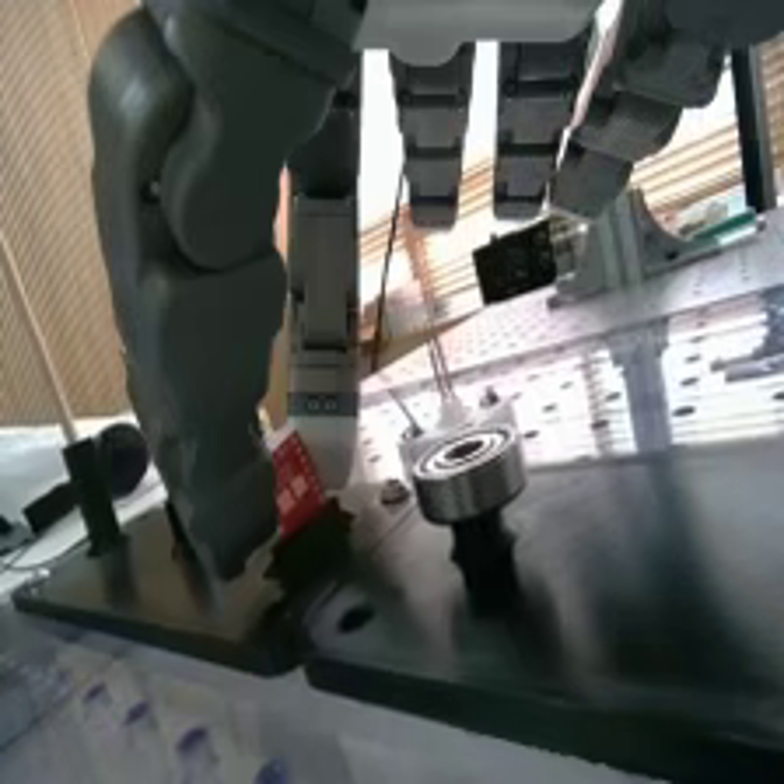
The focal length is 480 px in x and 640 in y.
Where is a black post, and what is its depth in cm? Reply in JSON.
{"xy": [747, 68], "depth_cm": 150.3}
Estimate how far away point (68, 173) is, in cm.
234.8
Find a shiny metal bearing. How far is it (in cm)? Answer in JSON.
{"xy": [474, 470], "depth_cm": 9.4}
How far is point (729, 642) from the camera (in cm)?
6.1
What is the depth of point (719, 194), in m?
2.17
